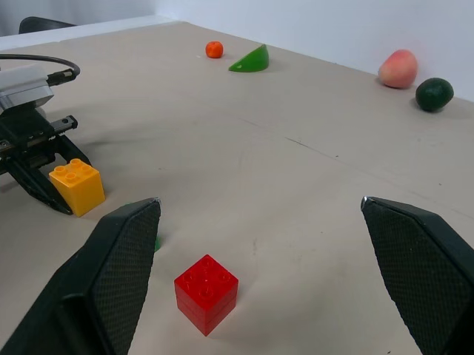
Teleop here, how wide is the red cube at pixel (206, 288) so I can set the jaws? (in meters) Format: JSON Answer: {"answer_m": 0.044}
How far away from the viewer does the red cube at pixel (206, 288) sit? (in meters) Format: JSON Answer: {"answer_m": 0.186}
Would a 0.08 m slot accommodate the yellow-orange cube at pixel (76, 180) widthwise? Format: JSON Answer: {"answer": true}
